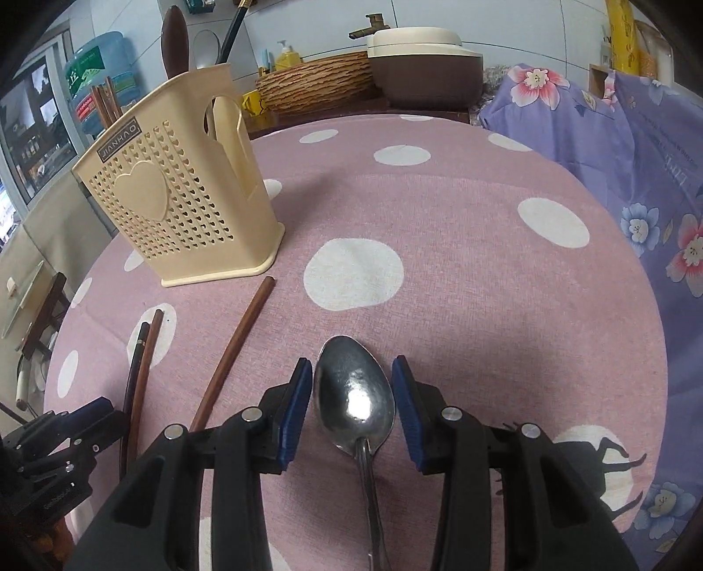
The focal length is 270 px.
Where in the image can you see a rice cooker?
(426, 61)

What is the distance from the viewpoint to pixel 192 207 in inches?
5.94

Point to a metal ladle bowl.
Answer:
(206,48)

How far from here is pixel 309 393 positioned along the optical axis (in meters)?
0.106

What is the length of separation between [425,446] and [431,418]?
0.011 m

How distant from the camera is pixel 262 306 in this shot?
177 millimetres

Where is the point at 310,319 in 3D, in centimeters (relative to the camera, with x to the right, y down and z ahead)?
(-2.6, 1.4, 16.3)

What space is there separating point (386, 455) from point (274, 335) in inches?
3.77

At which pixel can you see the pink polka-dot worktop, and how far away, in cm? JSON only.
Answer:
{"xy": [462, 245], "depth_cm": 17.8}

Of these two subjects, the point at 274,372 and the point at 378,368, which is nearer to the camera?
the point at 378,368

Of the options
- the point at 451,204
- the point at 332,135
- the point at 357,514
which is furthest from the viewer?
the point at 332,135

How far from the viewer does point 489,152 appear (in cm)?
27.1

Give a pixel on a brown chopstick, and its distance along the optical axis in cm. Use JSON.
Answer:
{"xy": [237, 347], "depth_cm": 15.8}

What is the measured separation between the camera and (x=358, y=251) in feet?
0.632

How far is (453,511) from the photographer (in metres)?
0.041

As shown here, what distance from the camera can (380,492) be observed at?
0.312ft

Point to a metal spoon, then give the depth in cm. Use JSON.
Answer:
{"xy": [356, 395], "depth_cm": 10.8}

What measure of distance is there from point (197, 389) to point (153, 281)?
0.166 meters

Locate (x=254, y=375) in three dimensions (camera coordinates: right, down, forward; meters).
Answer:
(-0.057, 0.046, 0.145)

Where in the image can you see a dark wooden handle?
(175, 40)

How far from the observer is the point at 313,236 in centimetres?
21.6

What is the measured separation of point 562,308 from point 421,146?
0.267 meters

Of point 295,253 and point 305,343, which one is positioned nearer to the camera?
point 305,343
